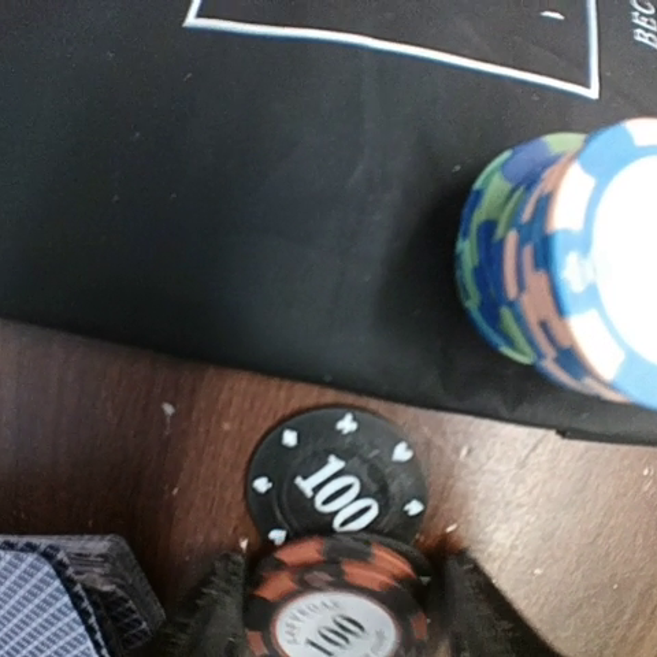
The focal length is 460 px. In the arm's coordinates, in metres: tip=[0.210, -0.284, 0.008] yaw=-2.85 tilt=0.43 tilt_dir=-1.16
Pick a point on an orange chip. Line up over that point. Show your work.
Orange chip: at (331, 623)
Where the gripper would land: (346, 576)
Offset right in the image ≈ -0.002 m
Offset up in the image ≈ -0.003 m
Image right, in the arm's axes = (cos(yaw), sin(yaw)) = (cos(-2.85), sin(-2.85)) = (-0.958, -0.287)
Image up, in the arm's axes = (-sin(yaw), cos(yaw)) = (0.287, -0.958)
Move = offset right × image right + offset up × image up = -0.002 × (-0.958, -0.287) + (-0.003) × (0.287, -0.958) = (0.001, 0.003) m
New position = tip + move = (0.210, -0.284) + (0.001, 0.003) = (0.211, -0.281) m
Length of the move = √(0.001² + 0.003²) = 0.003 m
Lined up already (within 0.02 m)? 0.003 < 0.02, so yes
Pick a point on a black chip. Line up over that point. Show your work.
Black chip: at (336, 482)
Where the gripper would land: (346, 576)
Offset right in the image ≈ -0.001 m
Offset up in the image ≈ 0.023 m
Image right, in the arm's axes = (cos(yaw), sin(yaw)) = (cos(-2.85), sin(-2.85)) = (-0.958, -0.287)
Image up, in the arm's axes = (-sin(yaw), cos(yaw)) = (0.287, -0.958)
Move = offset right × image right + offset up × image up = -0.001 × (-0.958, -0.287) + 0.023 × (0.287, -0.958) = (0.008, -0.022) m
New position = tip + move = (0.210, -0.284) + (0.008, -0.022) = (0.218, -0.306) m
Length of the move = √(0.008² + (-0.022)²) = 0.023 m
Lined up already (within 0.02 m)? 0.023 ≥ 0.02, so no
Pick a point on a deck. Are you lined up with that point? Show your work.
Deck: at (7, 596)
Where the gripper would land: (346, 576)
Offset right in the image ≈ -0.068 m
Offset up in the image ≈ 0.000 m
Image right, in the arm's axes = (cos(yaw), sin(yaw)) = (cos(-2.85), sin(-2.85)) = (-0.958, -0.287)
Image up, in the arm's axes = (-sin(yaw), cos(yaw)) = (0.287, -0.958)
Move = offset right × image right + offset up × image up = -0.068 × (-0.958, -0.287) + 0.000 × (0.287, -0.958) = (0.065, 0.020) m
New position = tip + move = (0.210, -0.284) + (0.065, 0.020) = (0.275, -0.264) m
Length of the move = √(0.065² + 0.020²) = 0.068 m
Lined up (within 0.02 m)? 0.068 ≥ 0.02, so no
